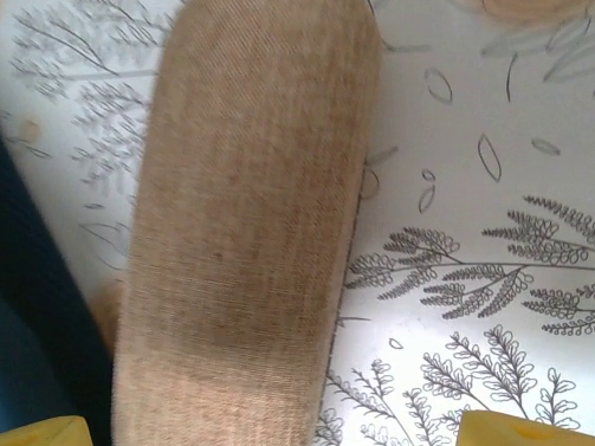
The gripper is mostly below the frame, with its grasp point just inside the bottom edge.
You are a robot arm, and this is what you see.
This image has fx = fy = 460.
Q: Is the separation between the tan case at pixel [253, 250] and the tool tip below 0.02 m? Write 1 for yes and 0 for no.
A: 0
